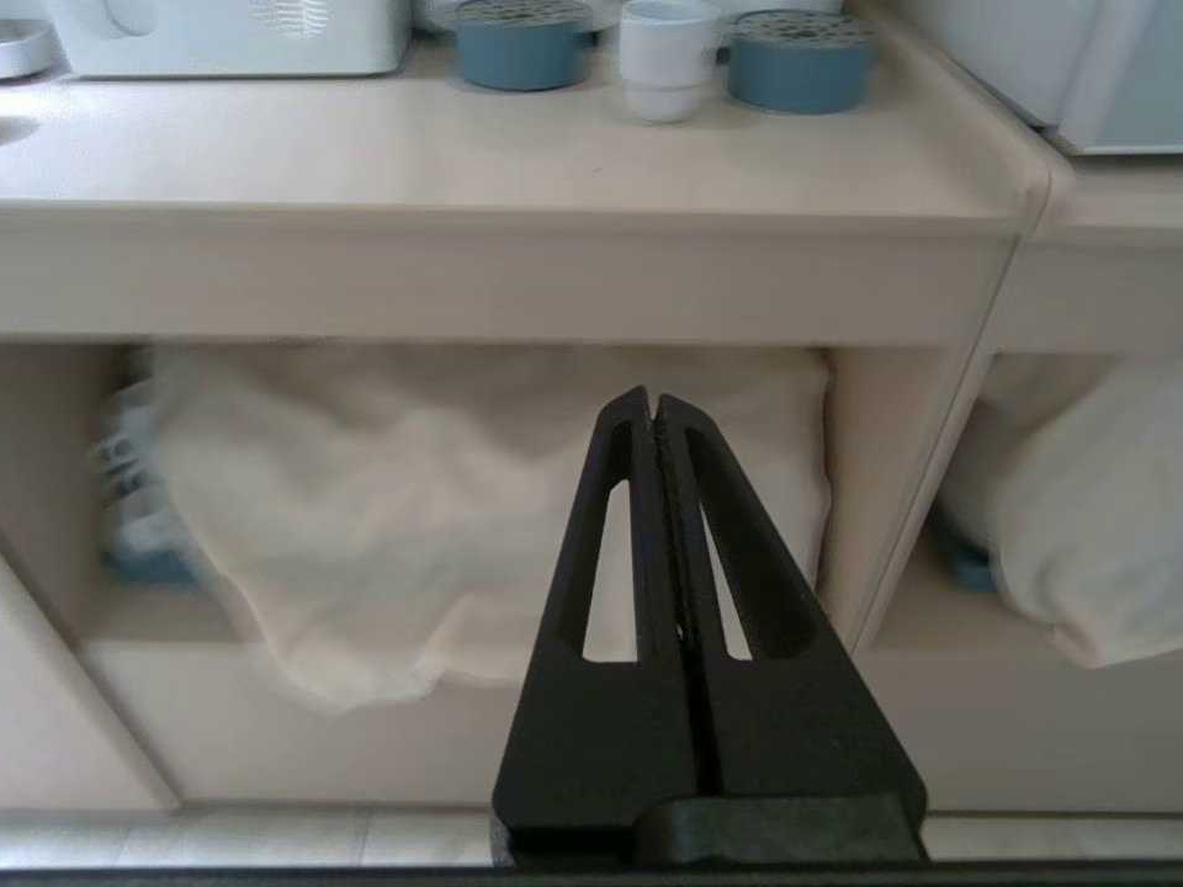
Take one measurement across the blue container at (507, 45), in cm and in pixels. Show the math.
Real size ≈ 10.6 cm
Edge pixels: (455, 45), (583, 45)
Size in pixels = 583 − 455 = 128 px
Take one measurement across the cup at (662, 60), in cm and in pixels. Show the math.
Real size ≈ 7.0 cm
Edge pixels: (619, 60), (714, 60)
Size in pixels = 714 − 619 = 95 px
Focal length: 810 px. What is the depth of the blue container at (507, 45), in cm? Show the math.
Depth = focal length × real size / size in pixels = 810 × 10.6 / 128 = 67.1 cm
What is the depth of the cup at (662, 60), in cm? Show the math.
Depth = focal length × real size / size in pixels = 810 × 7.0 / 95 = 59.7 cm
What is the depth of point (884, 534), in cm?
72.6
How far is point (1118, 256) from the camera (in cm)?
52.7
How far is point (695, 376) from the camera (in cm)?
82.8
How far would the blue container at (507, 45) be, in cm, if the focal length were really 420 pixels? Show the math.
Depth = focal length × real size / size in pixels = 420 × 10.6 / 128 = 34.8 cm
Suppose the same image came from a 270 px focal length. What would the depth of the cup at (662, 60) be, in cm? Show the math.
Depth = focal length × real size / size in pixels = 270 × 7.0 / 95 = 19.9 cm
